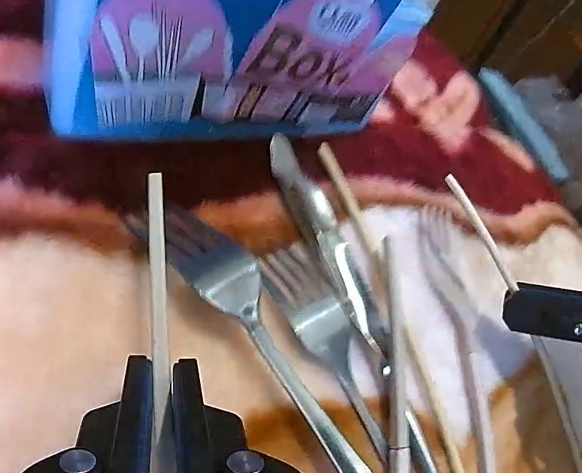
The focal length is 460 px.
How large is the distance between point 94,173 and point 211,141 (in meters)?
0.059

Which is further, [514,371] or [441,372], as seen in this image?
[514,371]

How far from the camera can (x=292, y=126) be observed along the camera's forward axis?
23.2cm

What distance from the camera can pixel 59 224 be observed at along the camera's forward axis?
0.494ft

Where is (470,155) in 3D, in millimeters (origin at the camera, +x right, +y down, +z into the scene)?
(132, -57, 316)

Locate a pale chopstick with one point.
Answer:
(155, 262)

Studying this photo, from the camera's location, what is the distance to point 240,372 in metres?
0.153

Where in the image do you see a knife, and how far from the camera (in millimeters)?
[320,217], 203 millimeters

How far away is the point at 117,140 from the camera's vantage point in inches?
7.30

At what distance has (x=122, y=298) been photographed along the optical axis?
14.7 centimetres

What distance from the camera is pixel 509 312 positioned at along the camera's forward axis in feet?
0.658

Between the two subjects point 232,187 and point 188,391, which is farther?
point 232,187

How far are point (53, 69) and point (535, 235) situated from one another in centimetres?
31.6

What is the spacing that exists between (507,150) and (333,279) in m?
0.257

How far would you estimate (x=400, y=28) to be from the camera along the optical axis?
8.33 inches

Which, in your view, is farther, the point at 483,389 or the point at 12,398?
the point at 483,389

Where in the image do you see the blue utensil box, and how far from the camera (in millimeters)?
(222,14), 153 millimeters

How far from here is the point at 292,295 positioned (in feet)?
0.577

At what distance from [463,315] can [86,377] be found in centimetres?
17.7

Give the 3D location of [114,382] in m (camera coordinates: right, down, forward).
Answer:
(-0.053, 0.046, 0.131)
